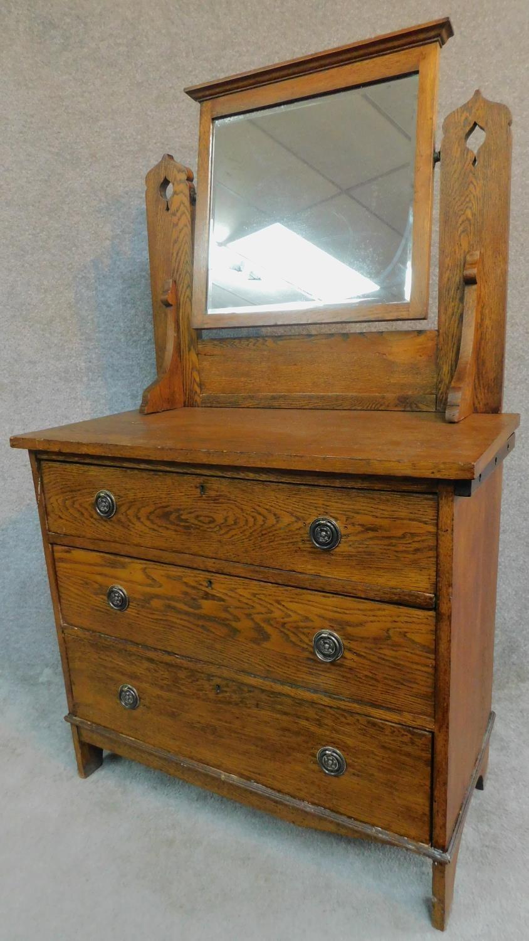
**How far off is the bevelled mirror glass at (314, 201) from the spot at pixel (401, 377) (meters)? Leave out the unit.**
0.44

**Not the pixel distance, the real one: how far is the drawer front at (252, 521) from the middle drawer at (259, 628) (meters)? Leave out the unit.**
0.22

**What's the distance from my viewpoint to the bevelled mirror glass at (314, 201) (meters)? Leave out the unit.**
1.65

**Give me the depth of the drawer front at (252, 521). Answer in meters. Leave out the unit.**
1.38

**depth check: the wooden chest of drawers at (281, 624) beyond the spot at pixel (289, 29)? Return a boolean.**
False

